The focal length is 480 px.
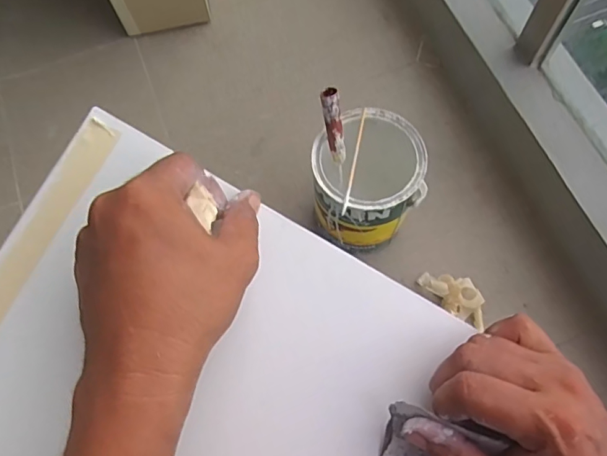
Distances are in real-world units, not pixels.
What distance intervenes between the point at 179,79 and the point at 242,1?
0.238 m

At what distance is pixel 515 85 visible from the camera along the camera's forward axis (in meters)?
0.845

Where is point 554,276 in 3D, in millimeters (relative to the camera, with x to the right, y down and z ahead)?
(427, 83, 825)

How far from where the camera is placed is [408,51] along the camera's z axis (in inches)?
40.01

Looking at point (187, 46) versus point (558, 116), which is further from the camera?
point (187, 46)

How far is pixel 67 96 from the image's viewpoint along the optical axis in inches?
39.69

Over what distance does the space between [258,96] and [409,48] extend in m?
0.336

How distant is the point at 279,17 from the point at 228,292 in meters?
0.961

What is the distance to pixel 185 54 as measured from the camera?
1036mm

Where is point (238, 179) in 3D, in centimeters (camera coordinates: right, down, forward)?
(-12.7, -9.3, 94.3)

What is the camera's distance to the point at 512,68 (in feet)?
2.804

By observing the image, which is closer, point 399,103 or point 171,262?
point 171,262

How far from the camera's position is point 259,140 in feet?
3.116

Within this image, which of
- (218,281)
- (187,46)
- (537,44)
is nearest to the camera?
(218,281)

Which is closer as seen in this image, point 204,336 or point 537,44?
point 204,336

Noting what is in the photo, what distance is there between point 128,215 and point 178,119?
0.806 meters

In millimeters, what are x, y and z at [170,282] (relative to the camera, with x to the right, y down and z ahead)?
(-62, 25, 225)

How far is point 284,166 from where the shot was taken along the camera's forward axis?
3.049 feet

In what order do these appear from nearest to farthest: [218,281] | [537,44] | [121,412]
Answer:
[121,412] → [218,281] → [537,44]

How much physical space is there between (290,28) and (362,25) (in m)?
0.155

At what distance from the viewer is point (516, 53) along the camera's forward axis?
0.862 metres

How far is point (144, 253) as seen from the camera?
0.740 feet

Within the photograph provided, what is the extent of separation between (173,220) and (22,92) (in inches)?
38.56
